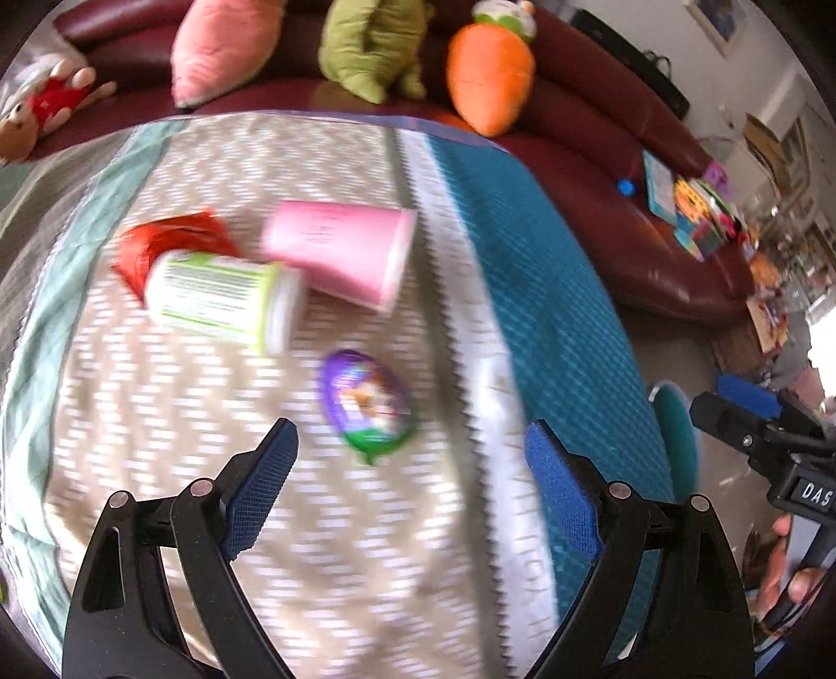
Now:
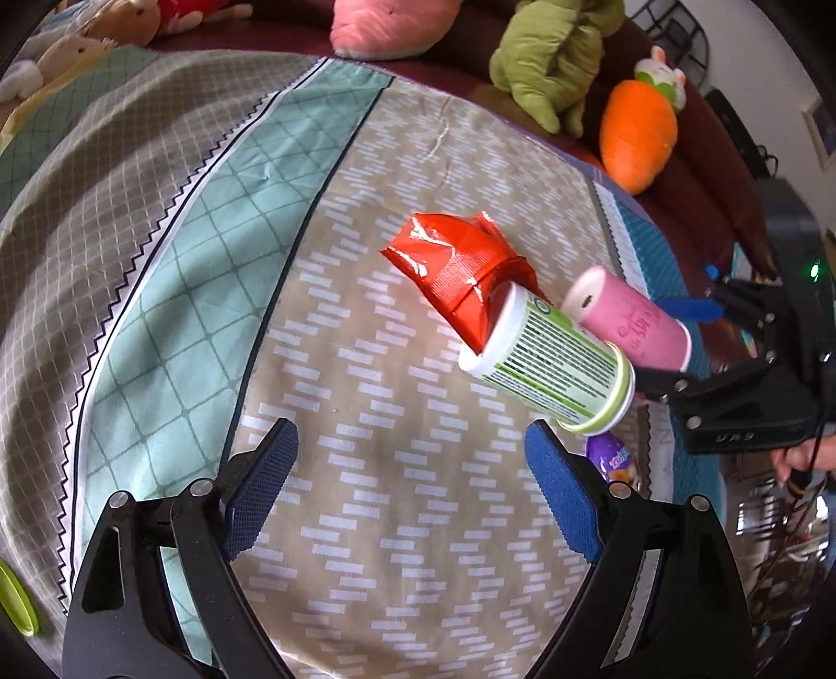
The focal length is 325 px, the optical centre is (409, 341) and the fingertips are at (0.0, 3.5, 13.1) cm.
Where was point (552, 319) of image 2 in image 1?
[189, 264]
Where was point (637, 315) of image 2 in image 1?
[317, 225]
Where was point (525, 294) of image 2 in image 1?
[171, 255]
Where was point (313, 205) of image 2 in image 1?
[97, 251]
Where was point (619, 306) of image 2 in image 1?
[297, 224]
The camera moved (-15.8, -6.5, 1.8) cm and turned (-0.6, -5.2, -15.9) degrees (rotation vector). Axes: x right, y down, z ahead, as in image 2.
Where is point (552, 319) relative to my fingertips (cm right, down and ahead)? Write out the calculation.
Same point in image 1: (189, 264)
Lens distortion: too large to triangulate
Estimated depth ≈ 13.9 cm
Right of the camera ≈ 6.6 cm
Down from the camera ≈ -1.0 cm
Offset = (right, down, depth) - fingertips = (6.6, -1.0, 13.9) - (0.0, 3.5, 13.1) = (6.6, -4.5, 0.8) cm
Between the fingers? no
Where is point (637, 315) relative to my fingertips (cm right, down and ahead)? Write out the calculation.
Same point in image 1: (317, 225)
Lens distortion: too large to triangulate
Estimated depth ≈ 16.4 cm
Right of the camera ≈ 14.1 cm
Down from the camera ≈ -1.6 cm
Offset = (right, down, depth) - fingertips = (14.1, -1.6, 16.4) - (0.0, 3.5, 13.1) = (14.1, -5.1, 3.3) cm
Between the fingers? no
